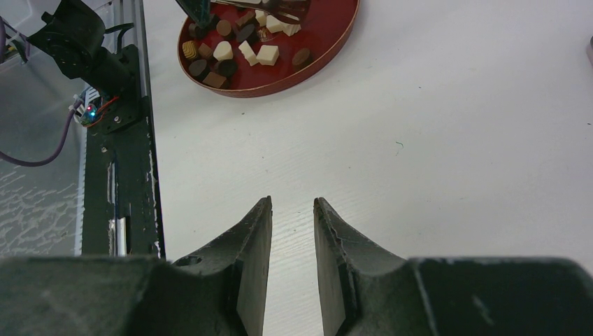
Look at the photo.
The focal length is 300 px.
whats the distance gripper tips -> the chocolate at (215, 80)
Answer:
approximately 34.9 cm
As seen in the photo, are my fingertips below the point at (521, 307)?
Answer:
no
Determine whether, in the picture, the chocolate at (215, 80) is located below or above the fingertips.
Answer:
above
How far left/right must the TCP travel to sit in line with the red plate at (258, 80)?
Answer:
5.2 cm left
